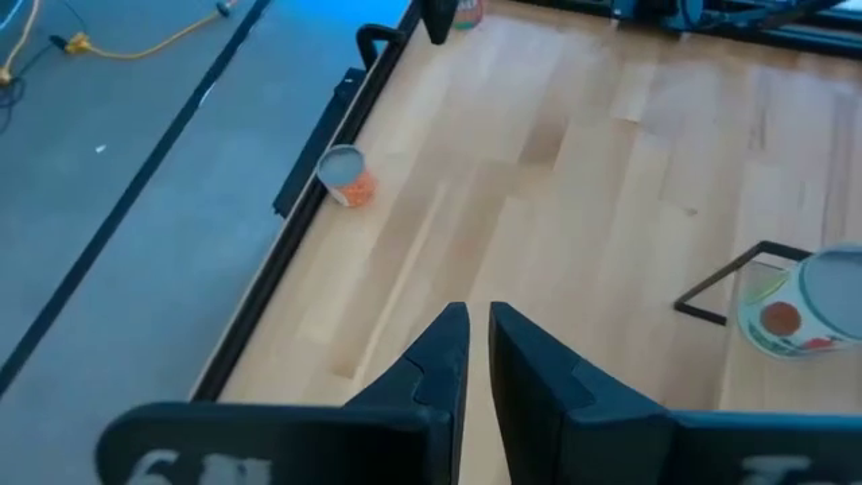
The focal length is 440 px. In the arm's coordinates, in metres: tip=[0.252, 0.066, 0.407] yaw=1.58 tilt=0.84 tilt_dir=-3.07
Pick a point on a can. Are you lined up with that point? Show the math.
Can: at (800, 315)
Going straight down, the gripper lands at: (472, 443)
Gap right in the picture ≈ 0.228 m
Gap up in the picture ≈ 0.062 m
Picture right, in the arm's axes = (cos(yaw), sin(yaw)) = (cos(1.58), sin(1.58)) = (-0.009, 1.000)
Picture up, in the arm's axes = (-sin(yaw), cos(yaw)) = (-1.000, -0.009)
Move = gap right × picture right + gap up × picture up = 0.228 × (-0.009, 1.000) + 0.062 × (-1.000, -0.009) = (-0.064, 0.227) m
Target = tip + move = (0.252, 0.066) + (-0.064, 0.227) = (0.188, 0.293) m
Distance to move = √((-0.064)² + 0.227²) = 0.236 m
Lined up (within 0.02 m)? 0.236 ≥ 0.02, so no
